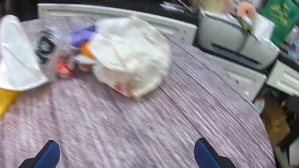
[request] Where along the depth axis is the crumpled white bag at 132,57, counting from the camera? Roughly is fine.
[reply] 8 inches
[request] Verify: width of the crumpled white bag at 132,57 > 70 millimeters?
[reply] yes
